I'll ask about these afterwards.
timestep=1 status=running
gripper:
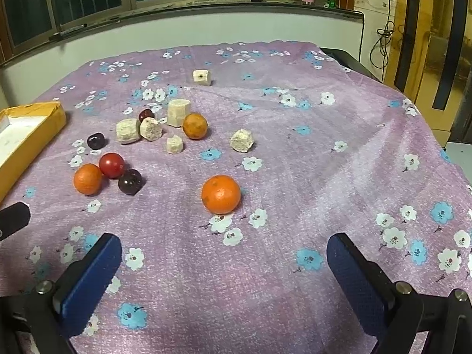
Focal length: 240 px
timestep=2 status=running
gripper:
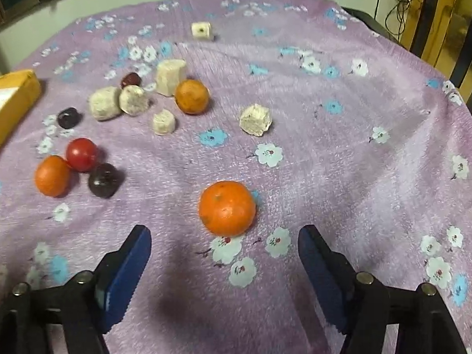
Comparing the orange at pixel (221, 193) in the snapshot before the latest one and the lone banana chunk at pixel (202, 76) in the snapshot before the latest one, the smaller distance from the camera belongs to the orange.
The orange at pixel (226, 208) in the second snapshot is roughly 0.035 m across.
